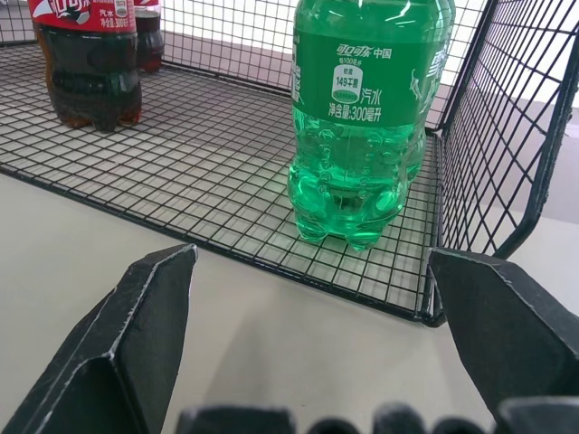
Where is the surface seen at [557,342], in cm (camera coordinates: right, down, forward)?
(4.6, 2.1, 6.0)

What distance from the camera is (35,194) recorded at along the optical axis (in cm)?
18.0

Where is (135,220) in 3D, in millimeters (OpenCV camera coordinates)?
(-73, 2, 172)

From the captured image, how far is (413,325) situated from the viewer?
0.488ft

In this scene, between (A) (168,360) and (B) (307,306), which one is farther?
(B) (307,306)

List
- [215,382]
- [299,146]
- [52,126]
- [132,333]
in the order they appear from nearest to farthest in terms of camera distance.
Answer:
[132,333], [215,382], [299,146], [52,126]

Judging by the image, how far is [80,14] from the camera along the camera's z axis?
0.704ft

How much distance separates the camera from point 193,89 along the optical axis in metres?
0.351

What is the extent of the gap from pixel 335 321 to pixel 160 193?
118mm

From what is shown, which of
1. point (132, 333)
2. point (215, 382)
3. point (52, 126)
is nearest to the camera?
point (132, 333)

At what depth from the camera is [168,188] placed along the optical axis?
202 mm

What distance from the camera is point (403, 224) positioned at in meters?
0.208

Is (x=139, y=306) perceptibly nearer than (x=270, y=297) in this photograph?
Yes

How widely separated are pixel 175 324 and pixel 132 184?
0.138 m

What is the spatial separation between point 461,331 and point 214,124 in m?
0.249

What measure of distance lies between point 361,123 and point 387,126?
0.036 ft

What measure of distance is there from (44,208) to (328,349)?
0.489ft

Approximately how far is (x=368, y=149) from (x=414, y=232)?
0.235 feet

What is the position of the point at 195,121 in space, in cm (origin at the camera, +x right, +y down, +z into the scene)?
(-7.3, -7.7, 28.8)

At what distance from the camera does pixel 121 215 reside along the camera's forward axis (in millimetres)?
173

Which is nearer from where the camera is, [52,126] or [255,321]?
[255,321]

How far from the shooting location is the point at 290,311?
5.68 inches

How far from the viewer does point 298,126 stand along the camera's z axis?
0.529 feet
